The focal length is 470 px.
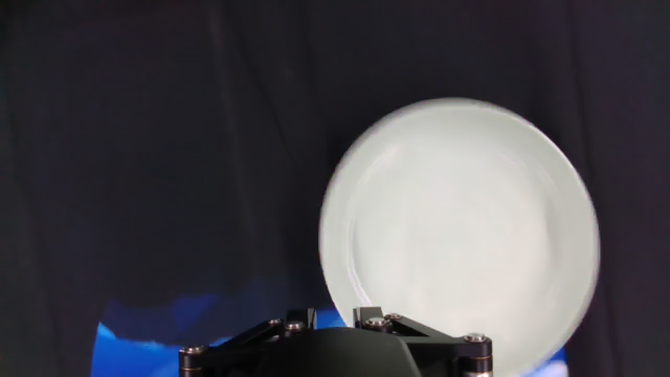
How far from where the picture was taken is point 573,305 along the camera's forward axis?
1.129ft

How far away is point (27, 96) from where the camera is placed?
1.181 ft

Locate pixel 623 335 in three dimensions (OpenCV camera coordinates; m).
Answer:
(0.223, 0.110, 0.371)

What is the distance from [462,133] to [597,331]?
0.188 metres

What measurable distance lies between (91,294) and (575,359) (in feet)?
1.228

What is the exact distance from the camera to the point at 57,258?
1.172ft

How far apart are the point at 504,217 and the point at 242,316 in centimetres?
21.5

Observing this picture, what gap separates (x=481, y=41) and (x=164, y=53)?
0.246m

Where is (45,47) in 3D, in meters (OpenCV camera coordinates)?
(-0.224, -0.113, 0.362)

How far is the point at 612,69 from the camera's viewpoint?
37.6 cm

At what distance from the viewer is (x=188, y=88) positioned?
0.365 metres

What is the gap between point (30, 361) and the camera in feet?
1.161

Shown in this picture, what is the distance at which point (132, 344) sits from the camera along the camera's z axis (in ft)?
1.174

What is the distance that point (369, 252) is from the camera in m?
0.362

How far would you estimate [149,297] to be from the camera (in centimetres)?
35.9

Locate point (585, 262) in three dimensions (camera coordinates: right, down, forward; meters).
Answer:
(0.180, 0.049, 0.346)

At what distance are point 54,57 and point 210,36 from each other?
119mm

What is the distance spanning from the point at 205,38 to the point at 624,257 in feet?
1.209
